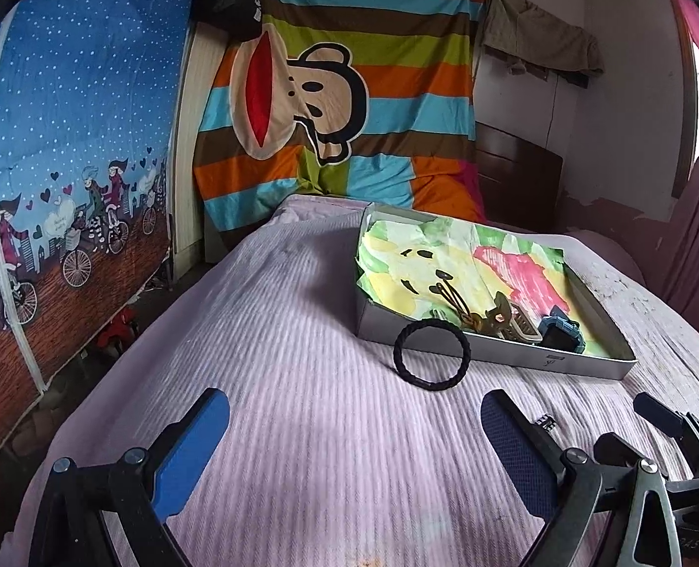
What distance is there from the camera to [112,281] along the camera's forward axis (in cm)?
67.6

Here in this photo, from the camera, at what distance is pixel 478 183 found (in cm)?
145.3

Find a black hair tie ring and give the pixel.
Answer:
(399, 356)

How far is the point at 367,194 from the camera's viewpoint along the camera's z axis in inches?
46.77

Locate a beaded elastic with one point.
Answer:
[459,302]

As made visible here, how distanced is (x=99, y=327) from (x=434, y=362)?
0.879 meters

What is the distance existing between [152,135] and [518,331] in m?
1.021

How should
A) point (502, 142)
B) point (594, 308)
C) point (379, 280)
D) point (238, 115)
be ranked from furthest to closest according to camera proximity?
point (502, 142)
point (238, 115)
point (594, 308)
point (379, 280)

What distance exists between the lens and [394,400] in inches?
6.90

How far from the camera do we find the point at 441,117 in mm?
1287

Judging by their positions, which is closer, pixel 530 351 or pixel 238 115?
pixel 530 351

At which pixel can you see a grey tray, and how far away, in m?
[507, 354], 0.226 m

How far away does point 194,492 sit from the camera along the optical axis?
0.301ft

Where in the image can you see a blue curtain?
[64, 134]

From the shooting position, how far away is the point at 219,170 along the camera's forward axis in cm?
113.2

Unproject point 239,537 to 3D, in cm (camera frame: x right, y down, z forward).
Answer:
(-4.4, 9.8, 8.1)

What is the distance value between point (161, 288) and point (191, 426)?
1.315m

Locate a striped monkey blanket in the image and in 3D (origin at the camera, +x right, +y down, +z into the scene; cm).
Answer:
(340, 85), at (-5.0, -96.4, 125.1)

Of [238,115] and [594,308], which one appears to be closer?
[594,308]

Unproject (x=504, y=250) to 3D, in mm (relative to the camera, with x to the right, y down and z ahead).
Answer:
(238, -55, 424)

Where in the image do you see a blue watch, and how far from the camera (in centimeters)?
(563, 333), 23.6 centimeters

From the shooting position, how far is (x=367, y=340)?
0.759ft

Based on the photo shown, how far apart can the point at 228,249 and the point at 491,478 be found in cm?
131.6
